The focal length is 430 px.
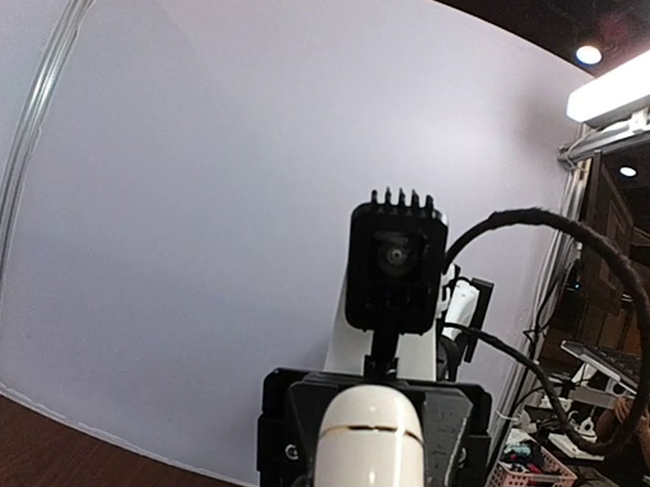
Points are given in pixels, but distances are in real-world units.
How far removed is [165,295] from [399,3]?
68.0 cm

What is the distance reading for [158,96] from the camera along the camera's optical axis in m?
0.712

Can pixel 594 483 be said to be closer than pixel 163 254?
No

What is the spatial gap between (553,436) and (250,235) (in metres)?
1.124

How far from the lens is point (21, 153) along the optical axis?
68.6 cm

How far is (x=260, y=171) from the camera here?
712mm

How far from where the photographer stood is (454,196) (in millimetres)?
715

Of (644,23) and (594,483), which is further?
(644,23)

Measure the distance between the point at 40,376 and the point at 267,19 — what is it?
805 mm

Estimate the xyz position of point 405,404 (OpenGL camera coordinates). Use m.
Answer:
(0.018, -0.035, -0.088)

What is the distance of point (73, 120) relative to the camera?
70.9cm

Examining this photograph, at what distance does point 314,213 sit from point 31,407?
2.154ft

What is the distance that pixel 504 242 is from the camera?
0.716m

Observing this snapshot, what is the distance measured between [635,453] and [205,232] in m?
1.775

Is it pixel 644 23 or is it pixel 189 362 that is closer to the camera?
pixel 189 362

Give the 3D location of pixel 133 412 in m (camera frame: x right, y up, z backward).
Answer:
(-0.361, -0.303, -0.699)

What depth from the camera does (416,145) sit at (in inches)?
28.20

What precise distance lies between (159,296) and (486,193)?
0.598m

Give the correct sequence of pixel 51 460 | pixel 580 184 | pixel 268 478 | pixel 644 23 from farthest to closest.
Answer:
pixel 644 23 → pixel 580 184 → pixel 51 460 → pixel 268 478

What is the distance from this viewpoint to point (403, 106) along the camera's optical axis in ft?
2.352

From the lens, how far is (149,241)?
0.707m

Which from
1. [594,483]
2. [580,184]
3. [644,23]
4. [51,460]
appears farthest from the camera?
[644,23]

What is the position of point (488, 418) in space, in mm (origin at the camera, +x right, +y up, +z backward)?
(71, -77, -167)
